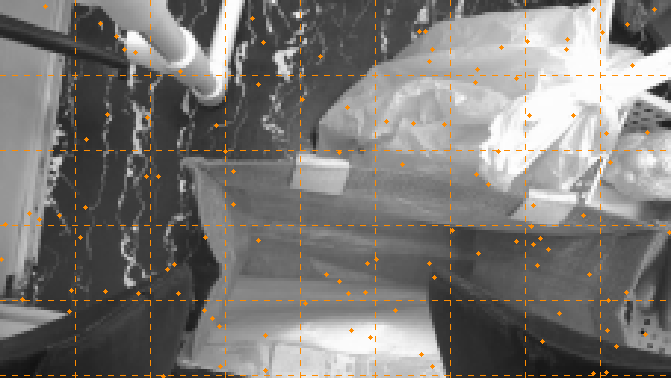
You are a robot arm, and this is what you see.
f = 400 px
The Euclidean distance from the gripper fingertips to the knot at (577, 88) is 254mm.
